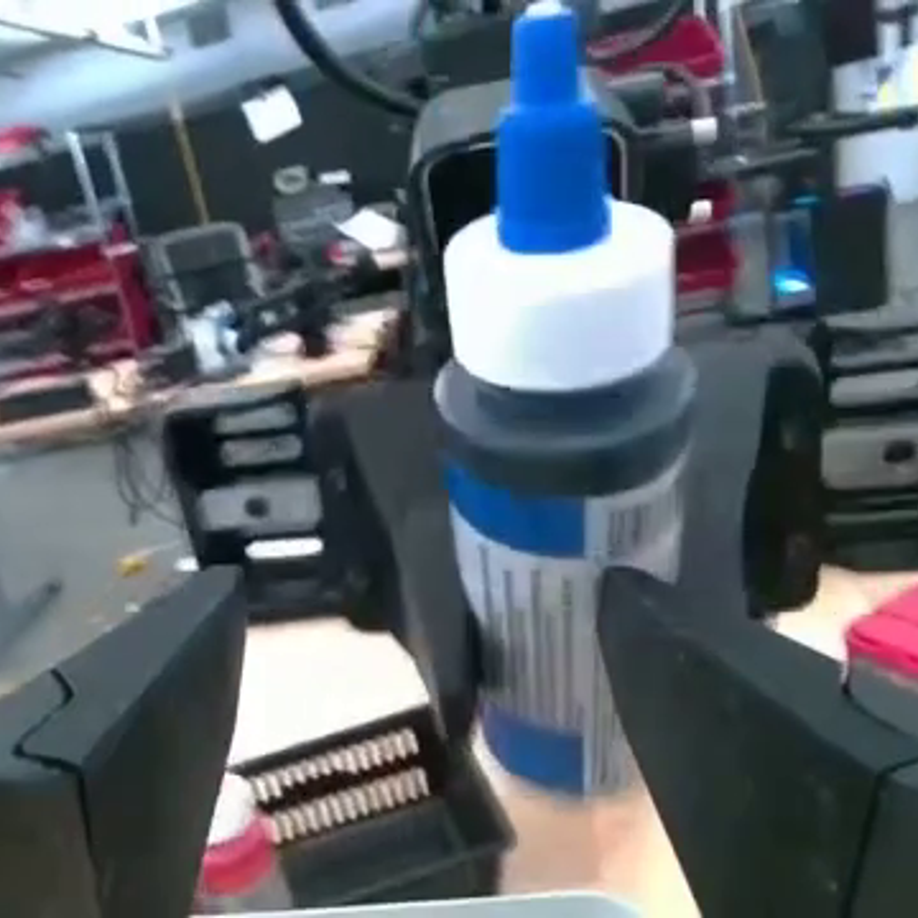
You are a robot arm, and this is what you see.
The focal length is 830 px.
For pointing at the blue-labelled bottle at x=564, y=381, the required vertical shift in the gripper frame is up.
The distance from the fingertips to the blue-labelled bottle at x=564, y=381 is 3 centimeters.
